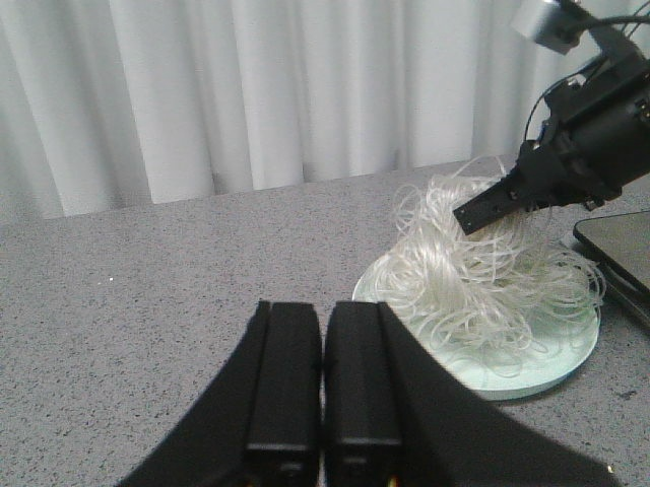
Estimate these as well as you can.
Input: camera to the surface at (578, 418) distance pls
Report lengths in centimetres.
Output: 31.5 centimetres
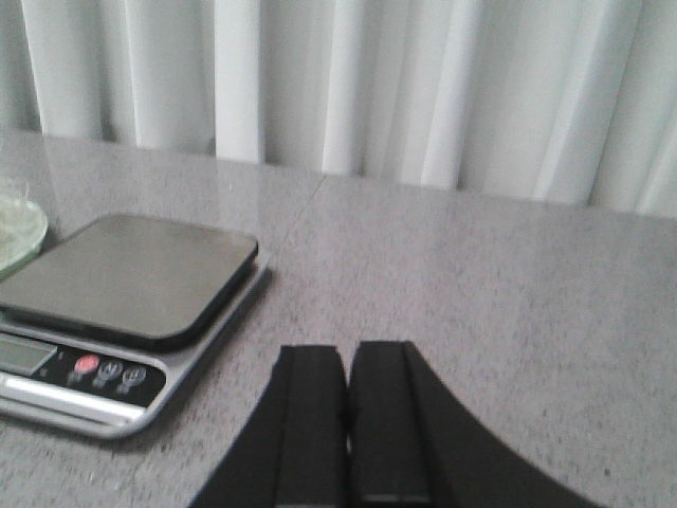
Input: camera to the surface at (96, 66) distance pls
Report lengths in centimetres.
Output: 71.3 centimetres
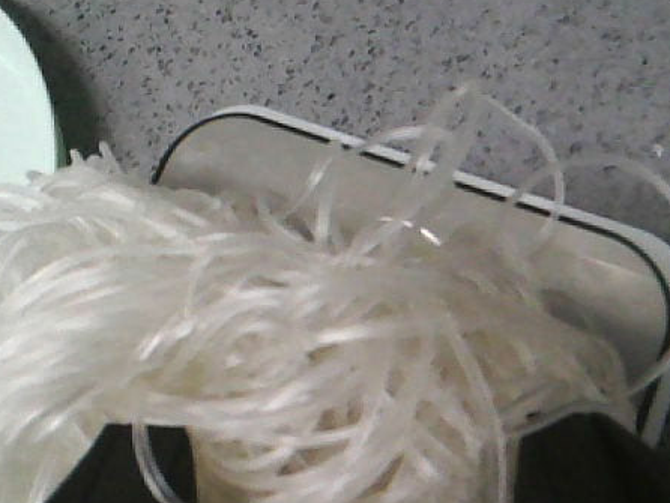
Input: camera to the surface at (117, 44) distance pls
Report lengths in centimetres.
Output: 26.1 centimetres
